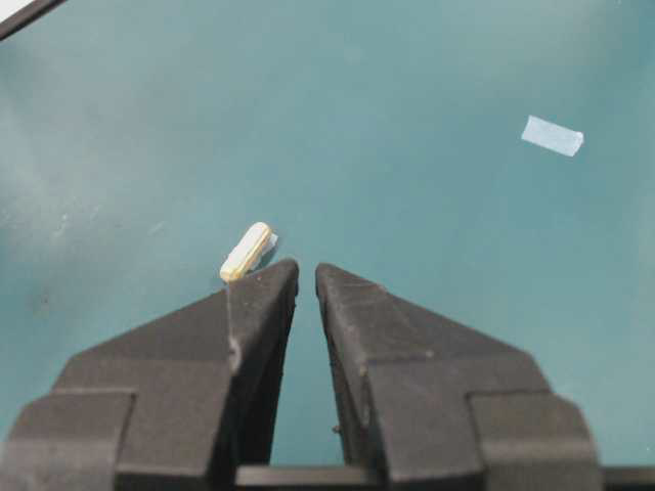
(1) Going by depth from the camera, is the spot at column 37, row 266 the nearer one relative to the spot at column 80, row 446? Write 1 for yes and 0 for no.
Solution: 0
(2) What's the camera's distance to the spot at column 143, row 353?
Solution: approx. 9.3 centimetres
(3) Depth check: is the rod at column 247, row 251 in front of the spot at column 70, row 378 from the camera's point of view? Write 1 for yes and 0 for no.
Solution: 0
(4) What depth does the camera see the spot at column 154, row 461 at?
Solution: approx. 7.8 centimetres
(5) Does the gap between the lens and the spot at column 149, row 295 exceed 9 centimetres? Write 1 for yes and 0 for no.
Solution: 1
(6) Depth reading at the spot at column 175, row 29?
Solution: approx. 29.3 centimetres
(7) Please estimate how far the spot at column 149, row 295 lies from the rod at column 247, row 251.
Solution: approx. 3.5 centimetres
(8) Not the pixel distance, the real one: how far is the spot at column 37, row 266 from the spot at column 143, row 353?
Solution: approx. 13.8 centimetres
